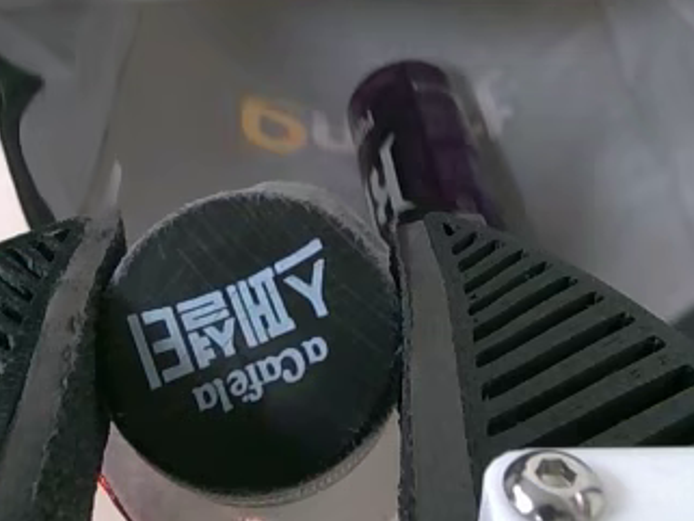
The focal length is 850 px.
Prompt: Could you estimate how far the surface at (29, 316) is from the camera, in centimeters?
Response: 9.5

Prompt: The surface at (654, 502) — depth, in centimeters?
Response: 6.5

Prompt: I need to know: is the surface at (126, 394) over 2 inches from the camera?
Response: yep

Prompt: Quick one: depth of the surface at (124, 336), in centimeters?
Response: 10.4

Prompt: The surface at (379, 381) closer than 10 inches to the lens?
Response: yep

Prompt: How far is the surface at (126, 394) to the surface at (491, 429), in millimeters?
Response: 46

